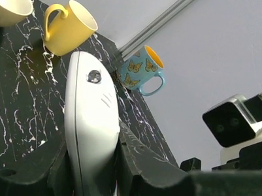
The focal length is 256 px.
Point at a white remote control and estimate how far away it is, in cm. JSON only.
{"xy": [89, 119], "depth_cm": 9.0}
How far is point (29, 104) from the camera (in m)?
0.409
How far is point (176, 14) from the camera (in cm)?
86.2
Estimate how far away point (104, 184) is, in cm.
10.4
